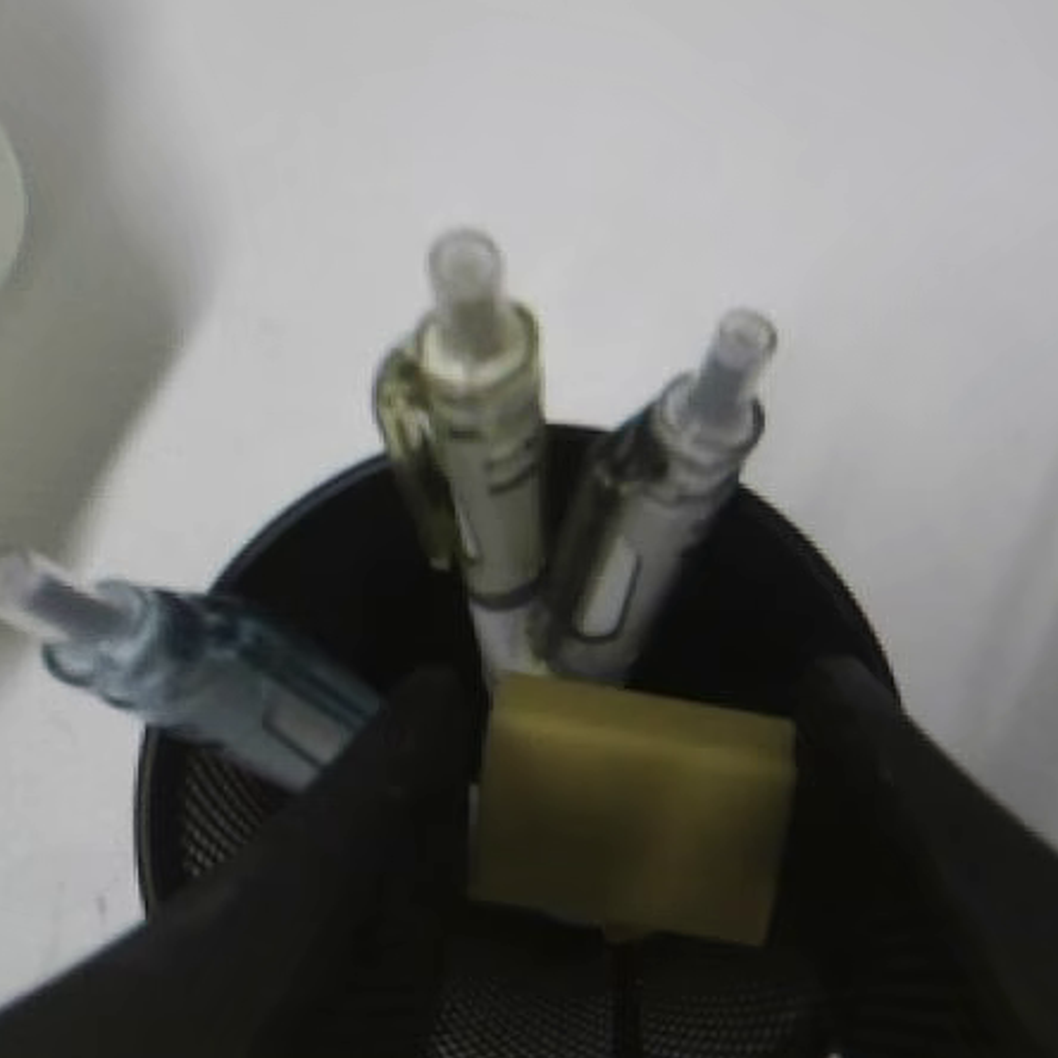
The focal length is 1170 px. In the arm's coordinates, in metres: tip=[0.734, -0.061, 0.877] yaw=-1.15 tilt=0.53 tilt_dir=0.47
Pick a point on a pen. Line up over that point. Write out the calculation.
Pen: at (661, 475)
Where the gripper would land: (636, 759)
Offset right in the image ≈ 0.002 m
Offset up in the image ≈ 0.026 m
Image right, in the arm's axes = (cos(yaw), sin(yaw)) = (cos(-1.15), sin(-1.15)) = (0.408, -0.913)
Image up, in the arm's axes = (-sin(yaw), cos(yaw)) = (0.913, 0.408)
Move = offset right × image right + offset up × image up = 0.002 × (0.408, -0.913) + 0.026 × (0.913, 0.408) = (0.025, 0.009) m
Target = tip + move = (0.734, -0.061) + (0.025, 0.009) = (0.759, -0.052) m
Length of the move = √(0.025² + 0.009²) = 0.027 m
Lined up before moving (within 0.02 m)? 0.027 ≥ 0.02, so no
